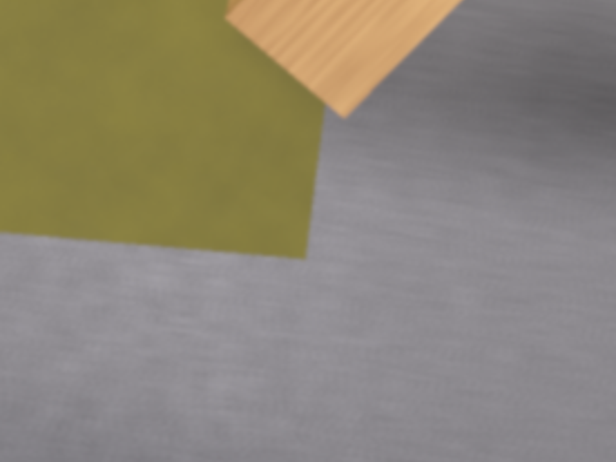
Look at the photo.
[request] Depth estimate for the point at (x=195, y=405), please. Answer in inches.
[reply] around 17.5in
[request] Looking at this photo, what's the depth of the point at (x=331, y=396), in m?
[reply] around 0.443m
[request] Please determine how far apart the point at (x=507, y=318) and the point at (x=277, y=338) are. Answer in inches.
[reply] around 3.2in
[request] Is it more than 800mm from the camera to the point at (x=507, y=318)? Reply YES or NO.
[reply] NO
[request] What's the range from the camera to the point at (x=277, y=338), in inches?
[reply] around 17.0in
